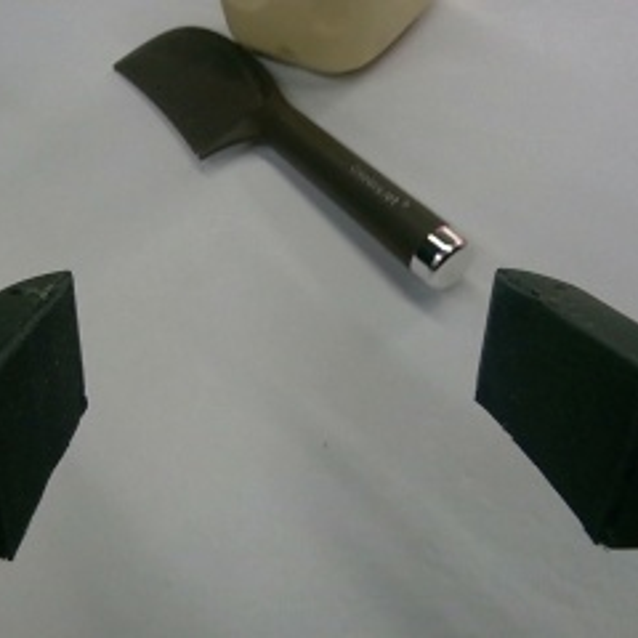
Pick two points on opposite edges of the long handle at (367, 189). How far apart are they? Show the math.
Actual size ≈ 1.6 cm
Opposite edges: (349, 211), (380, 174)
Apparent size = √((380 - 349)² + (211 - 174)²) = 48 px
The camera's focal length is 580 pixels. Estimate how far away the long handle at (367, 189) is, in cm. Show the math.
Depth = focal length · actual size / apparent size = 580 · 1.6 / 48 = 19.3 cm
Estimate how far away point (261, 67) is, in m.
0.271
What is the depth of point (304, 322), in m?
0.197
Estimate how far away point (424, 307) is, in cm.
19.0
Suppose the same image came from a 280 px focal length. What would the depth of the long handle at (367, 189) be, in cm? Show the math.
Depth = focal length · actual size / apparent size = 280 · 1.6 / 48 = 9.3 cm
